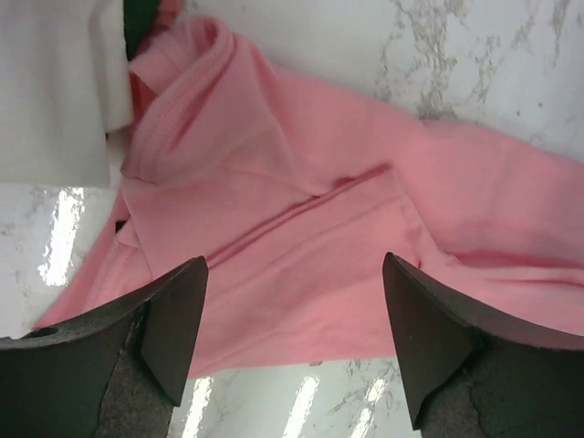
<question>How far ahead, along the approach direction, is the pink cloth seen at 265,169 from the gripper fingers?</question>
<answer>The pink cloth seen at 265,169 is 0.054 metres ahead.</answer>
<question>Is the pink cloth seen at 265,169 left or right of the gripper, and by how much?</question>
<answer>Maybe 0.014 metres to the left.</answer>
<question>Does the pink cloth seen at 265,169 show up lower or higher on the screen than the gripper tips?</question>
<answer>The pink cloth seen at 265,169 is higher in the frame.</answer>
